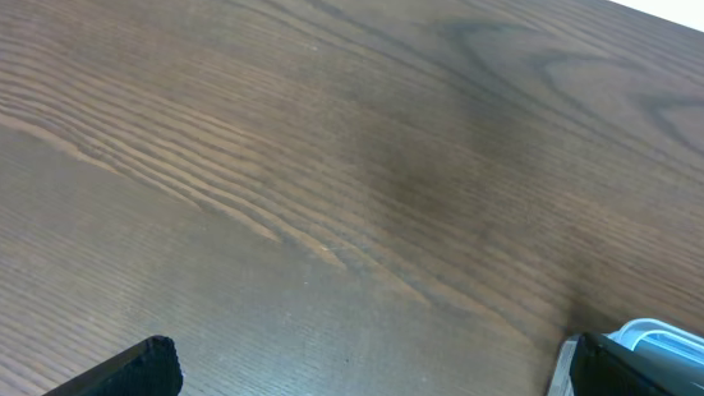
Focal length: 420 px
Along the camera's viewing axis, the surface at [397, 121] is fifteen inches out.
As the crow flies, the surface at [611, 161] to the surface at [405, 285] is eight inches.
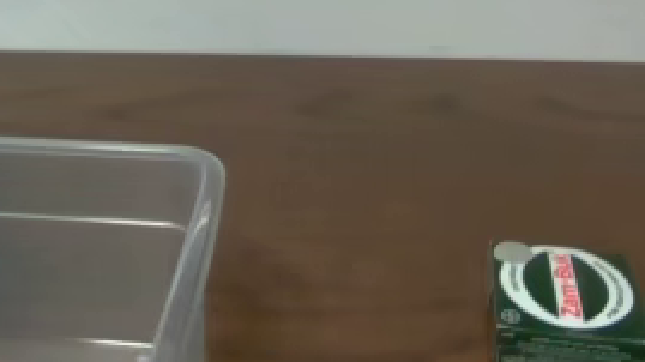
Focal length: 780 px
Along the camera's viewing axis, the surface at [22, 87] is twenty-one inches out.
As the crow flies, the surface at [27, 97] to the surface at [240, 212] is eight inches.
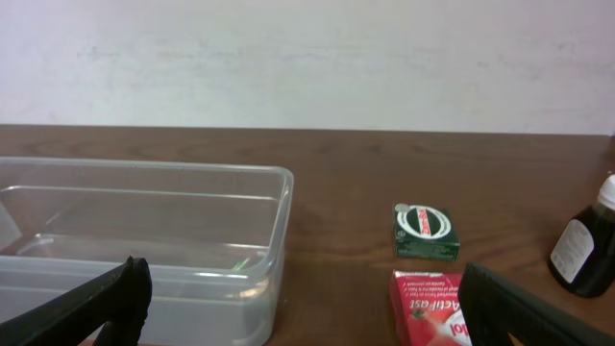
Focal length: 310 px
Along the camera's viewing axis, the surface at [244, 275] is eight inches out.
As the crow flies, the surface at [418, 128] to the surface at [247, 22] is fourteen inches.
